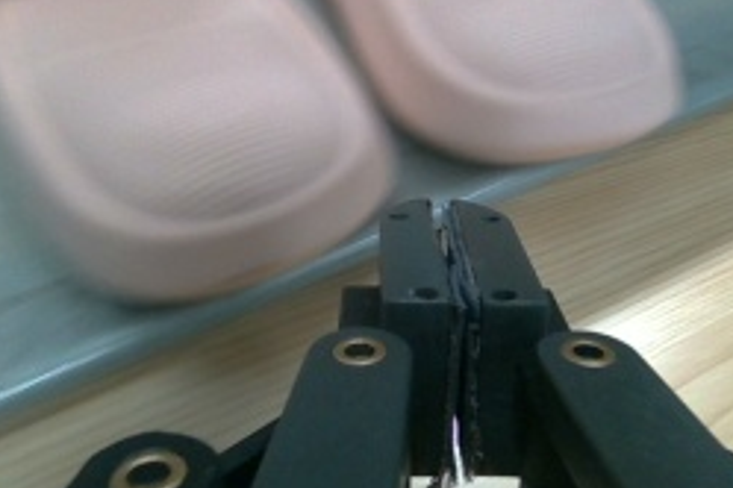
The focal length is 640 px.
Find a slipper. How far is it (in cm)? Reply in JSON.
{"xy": [169, 86], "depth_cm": 15.8}
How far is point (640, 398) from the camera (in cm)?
6.5
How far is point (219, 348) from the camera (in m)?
0.153
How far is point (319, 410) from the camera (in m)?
0.064
